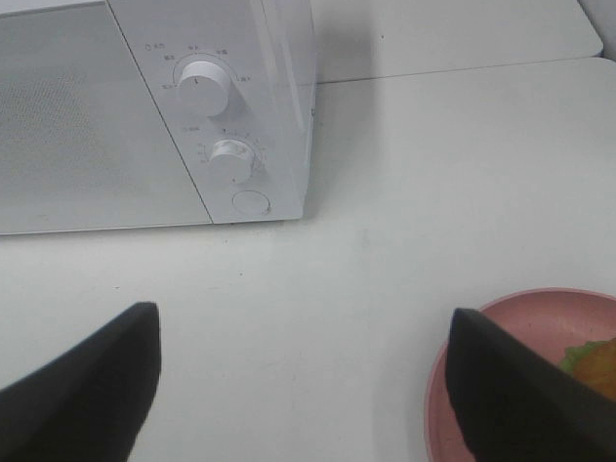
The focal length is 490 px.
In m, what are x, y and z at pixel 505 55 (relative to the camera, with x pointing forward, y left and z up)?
(0.578, -0.234, 0.209)

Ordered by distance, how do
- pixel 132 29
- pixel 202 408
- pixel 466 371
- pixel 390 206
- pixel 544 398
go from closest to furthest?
pixel 544 398
pixel 466 371
pixel 132 29
pixel 202 408
pixel 390 206

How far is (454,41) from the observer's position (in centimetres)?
60.7

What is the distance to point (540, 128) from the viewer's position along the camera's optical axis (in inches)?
19.88

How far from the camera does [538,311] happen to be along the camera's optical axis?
0.384 meters

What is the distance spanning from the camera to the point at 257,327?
0.424 meters

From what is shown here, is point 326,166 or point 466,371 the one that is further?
point 326,166

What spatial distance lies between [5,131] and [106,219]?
120 mm

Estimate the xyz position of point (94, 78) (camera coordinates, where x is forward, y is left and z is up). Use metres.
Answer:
(0.338, 0.148, 0.106)

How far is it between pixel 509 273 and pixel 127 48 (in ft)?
1.122

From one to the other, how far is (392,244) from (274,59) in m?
0.198

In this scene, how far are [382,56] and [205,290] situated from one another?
369 millimetres

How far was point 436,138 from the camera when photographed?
1.702ft

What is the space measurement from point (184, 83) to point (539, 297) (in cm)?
30.5

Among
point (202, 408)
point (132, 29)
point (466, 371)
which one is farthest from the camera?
point (202, 408)

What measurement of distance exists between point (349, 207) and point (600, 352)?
248 mm

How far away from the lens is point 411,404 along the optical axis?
37.0 centimetres

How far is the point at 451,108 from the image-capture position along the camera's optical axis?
1.773 feet

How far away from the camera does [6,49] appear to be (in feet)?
1.054

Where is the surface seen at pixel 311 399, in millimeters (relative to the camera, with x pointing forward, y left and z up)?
(383, -3, -129)

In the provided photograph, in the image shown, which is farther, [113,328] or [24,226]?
[24,226]

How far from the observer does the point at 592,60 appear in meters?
0.552

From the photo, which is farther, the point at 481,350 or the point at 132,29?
the point at 132,29
